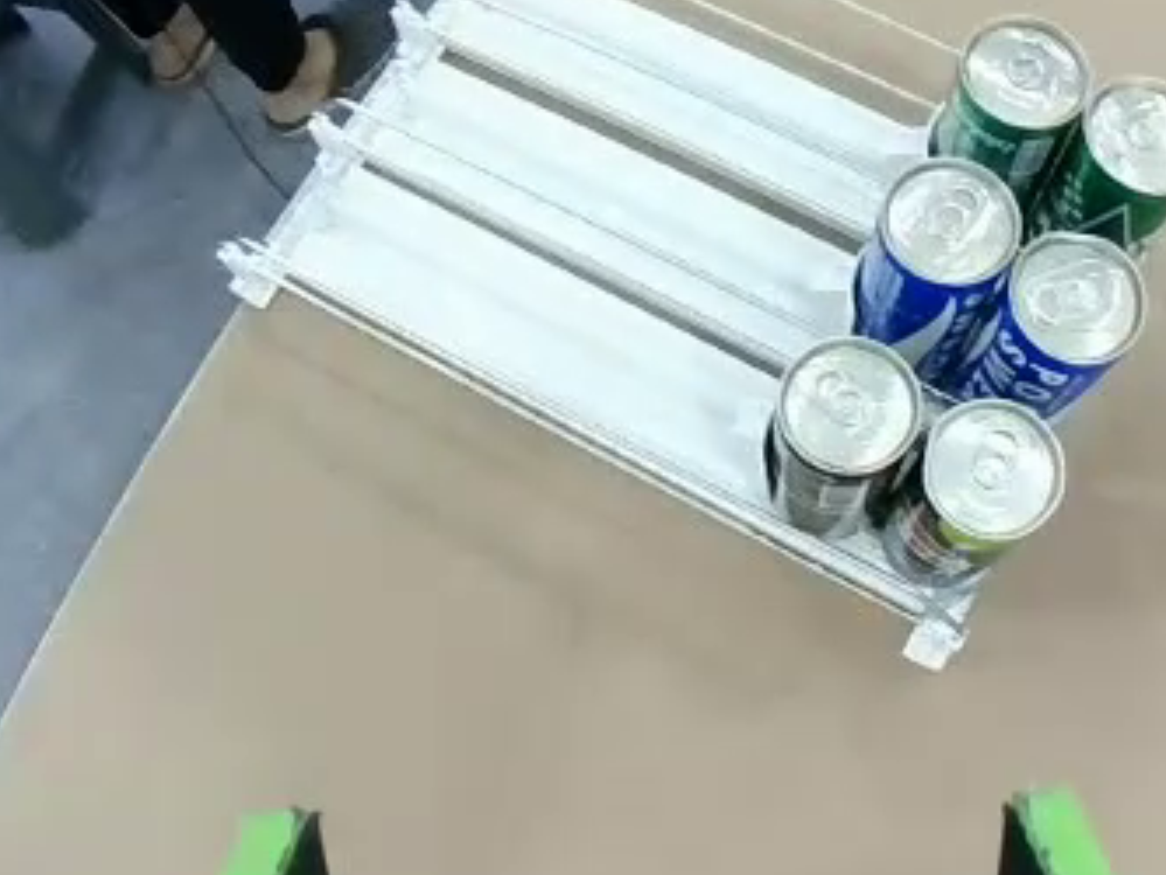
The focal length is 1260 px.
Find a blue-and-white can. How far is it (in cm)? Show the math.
Location: (936, 257)
Edge pixels: (871, 239), (1000, 294)
Span in the image = √((1000 − 871)² + (294 − 239)²) = 140 px
Real span ≈ 5.2 cm
Distance = focal length × real span ÷ span in the image = 1260 × 5.2 ÷ 140 = 46.8 cm
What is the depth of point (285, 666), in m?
0.546
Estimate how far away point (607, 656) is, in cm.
54.5
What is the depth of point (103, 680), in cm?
54.6
